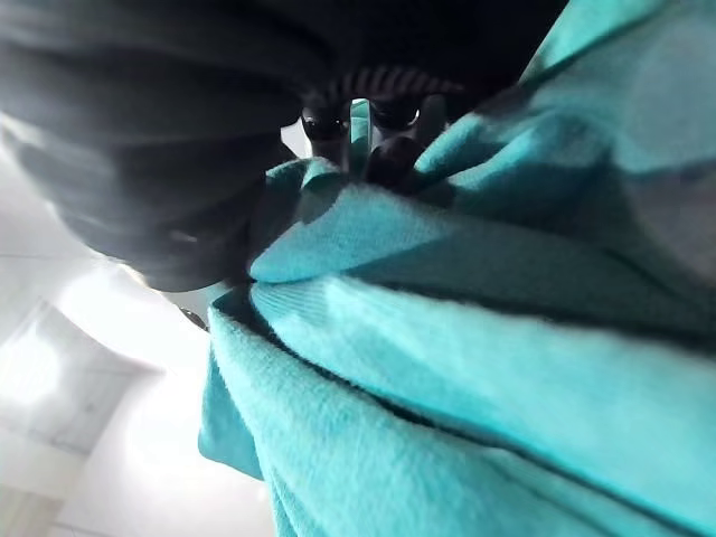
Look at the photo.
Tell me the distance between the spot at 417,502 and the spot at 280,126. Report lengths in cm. 6.3 centimeters
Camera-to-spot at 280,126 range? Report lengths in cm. 6.3 centimeters
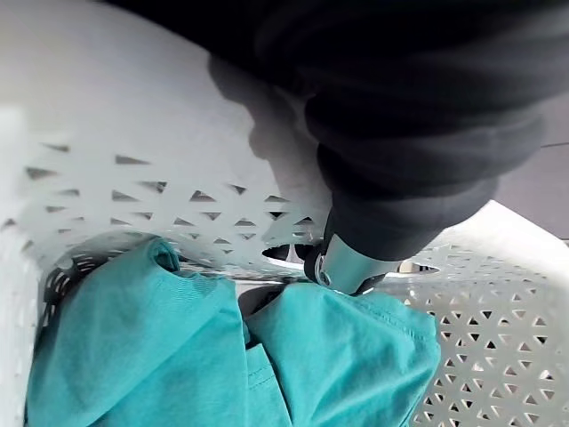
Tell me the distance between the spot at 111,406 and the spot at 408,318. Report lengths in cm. 17.0 centimeters
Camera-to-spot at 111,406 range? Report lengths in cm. 9.5 centimeters
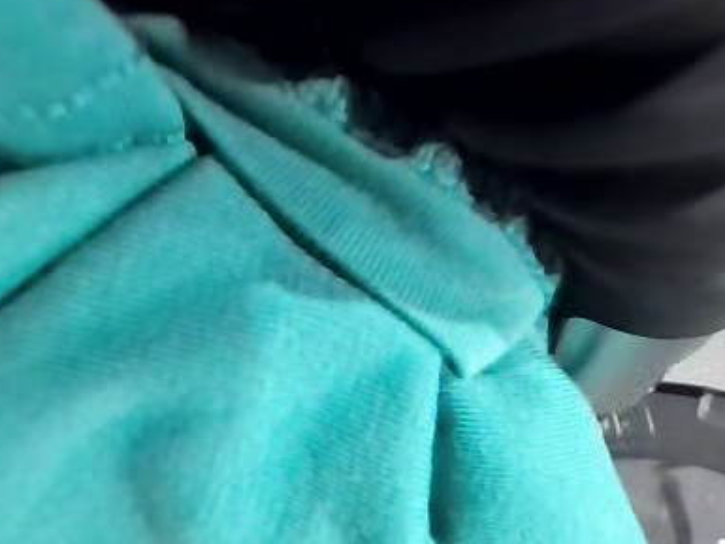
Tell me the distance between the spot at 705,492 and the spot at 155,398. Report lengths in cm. 60.5 centimeters
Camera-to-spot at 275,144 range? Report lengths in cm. 6.9 centimeters
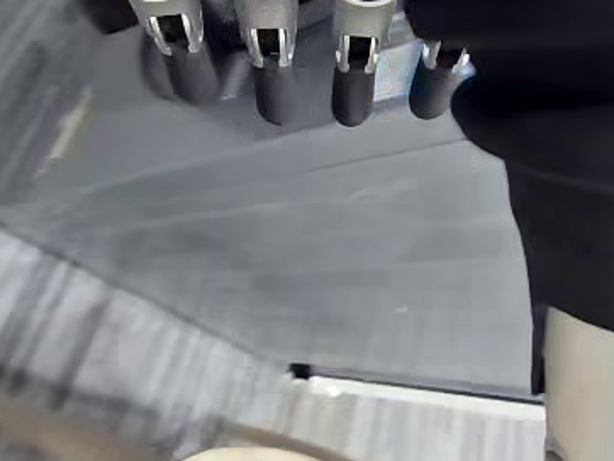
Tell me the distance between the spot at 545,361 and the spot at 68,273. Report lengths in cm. 68.3 centimeters
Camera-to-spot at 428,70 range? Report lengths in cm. 14.2 centimeters
